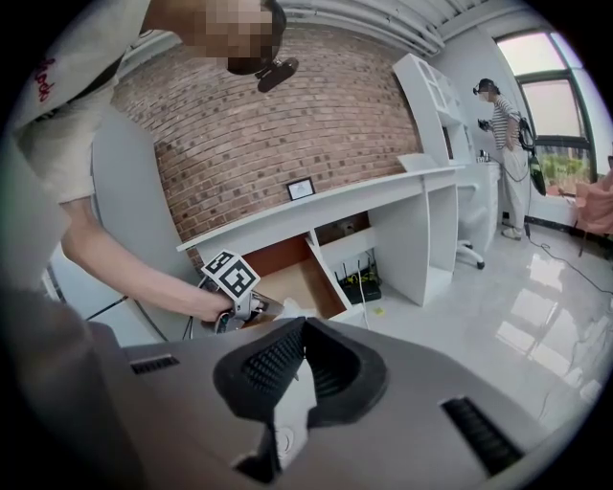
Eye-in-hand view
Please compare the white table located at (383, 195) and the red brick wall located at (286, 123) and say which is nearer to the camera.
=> The white table
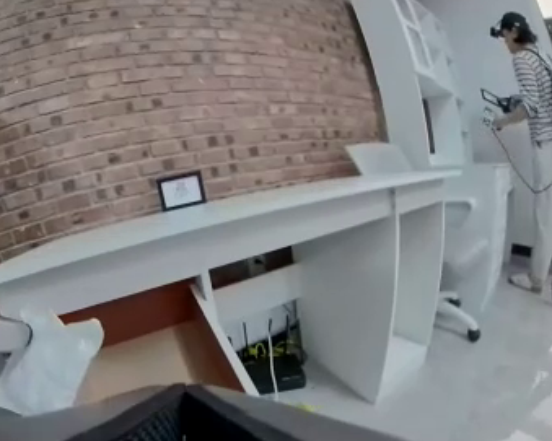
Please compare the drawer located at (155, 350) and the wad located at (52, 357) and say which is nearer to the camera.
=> The wad
